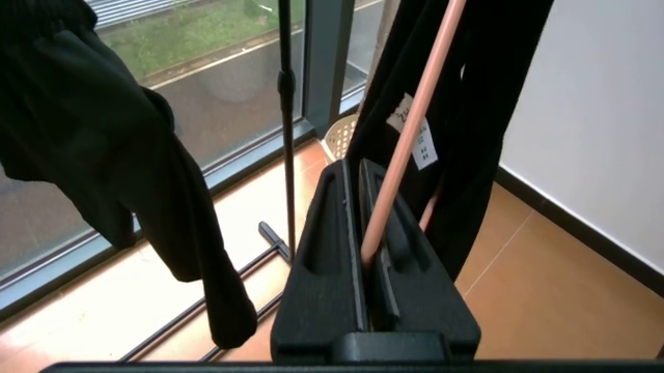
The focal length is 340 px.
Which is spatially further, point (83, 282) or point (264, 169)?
point (264, 169)

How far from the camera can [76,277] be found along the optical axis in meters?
1.16

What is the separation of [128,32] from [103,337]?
907 mm

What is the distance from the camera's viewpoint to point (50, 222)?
1078 millimetres

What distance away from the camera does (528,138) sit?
53.38 inches

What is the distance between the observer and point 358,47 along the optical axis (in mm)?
1501

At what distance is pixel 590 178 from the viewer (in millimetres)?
1227

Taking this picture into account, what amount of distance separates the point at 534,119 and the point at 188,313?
1443 millimetres

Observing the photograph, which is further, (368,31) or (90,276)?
(368,31)

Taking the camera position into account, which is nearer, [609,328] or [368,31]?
[609,328]

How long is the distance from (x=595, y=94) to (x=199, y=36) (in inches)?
51.00

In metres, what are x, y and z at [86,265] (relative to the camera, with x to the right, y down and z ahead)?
(-0.834, 0.279, 1.162)

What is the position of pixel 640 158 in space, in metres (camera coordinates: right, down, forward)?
(1.017, -0.089, 1.081)

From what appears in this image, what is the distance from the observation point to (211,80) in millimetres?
1175

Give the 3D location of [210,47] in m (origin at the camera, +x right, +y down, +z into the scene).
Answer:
(-0.380, -0.450, 1.093)

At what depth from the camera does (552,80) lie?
46.98 inches

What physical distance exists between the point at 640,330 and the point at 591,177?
0.54 m

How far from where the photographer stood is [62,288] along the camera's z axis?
3.712 feet

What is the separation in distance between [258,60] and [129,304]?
96.1 cm

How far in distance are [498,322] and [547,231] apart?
497 mm

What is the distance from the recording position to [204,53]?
1091 mm
